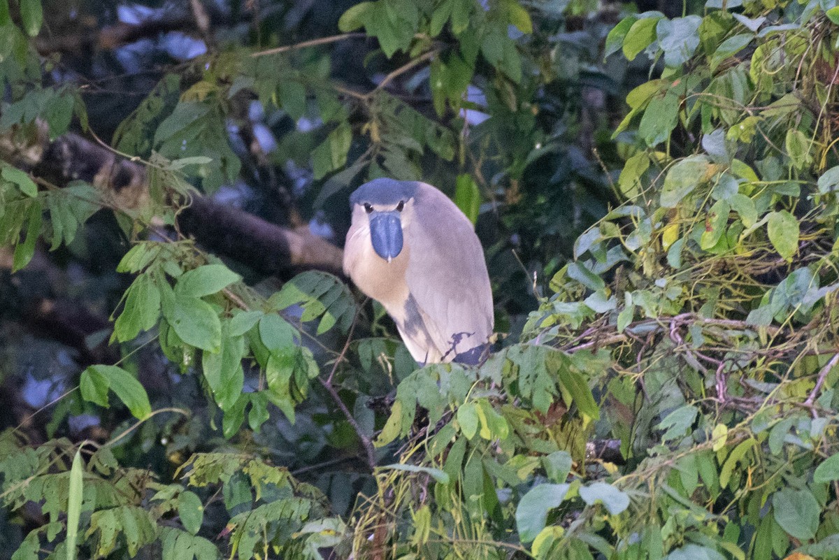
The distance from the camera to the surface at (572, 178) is 284 cm.
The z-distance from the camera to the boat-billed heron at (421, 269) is 264 cm.
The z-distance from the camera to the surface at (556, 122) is 298 cm.
